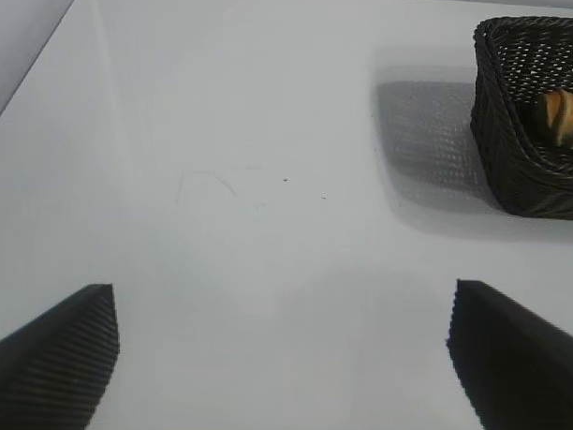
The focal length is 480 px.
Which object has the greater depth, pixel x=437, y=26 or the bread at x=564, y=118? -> pixel x=437, y=26
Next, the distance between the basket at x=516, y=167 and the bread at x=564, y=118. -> roughly 133 mm
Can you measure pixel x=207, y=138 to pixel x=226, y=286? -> roughly 176 mm
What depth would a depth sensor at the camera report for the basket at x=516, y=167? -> roughly 405 mm
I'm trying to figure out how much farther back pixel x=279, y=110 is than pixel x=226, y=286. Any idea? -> roughly 128 mm
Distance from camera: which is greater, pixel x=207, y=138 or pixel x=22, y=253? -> pixel x=207, y=138
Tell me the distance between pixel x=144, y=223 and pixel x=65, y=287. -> roughly 84 mm
